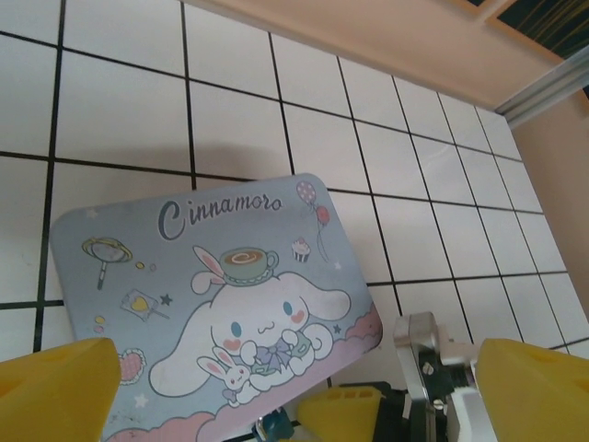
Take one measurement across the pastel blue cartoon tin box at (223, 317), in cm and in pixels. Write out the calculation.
Real span ≈ 12.8 cm
Edges: (188, 192), (253, 421)
Apparent span = √((253 - 188)² + (421 - 192)²) = 238 px
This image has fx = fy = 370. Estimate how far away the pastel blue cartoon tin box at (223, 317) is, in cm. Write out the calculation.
Depth = focal length · real span / apparent span = 370 · 12.8 / 238 = 19.9 cm
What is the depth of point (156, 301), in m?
0.180
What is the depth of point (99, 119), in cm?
27.8
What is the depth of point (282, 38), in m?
0.426
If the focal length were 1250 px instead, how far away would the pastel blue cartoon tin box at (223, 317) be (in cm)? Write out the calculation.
Depth = focal length · real span / apparent span = 1250 · 12.8 / 238 = 67.2 cm
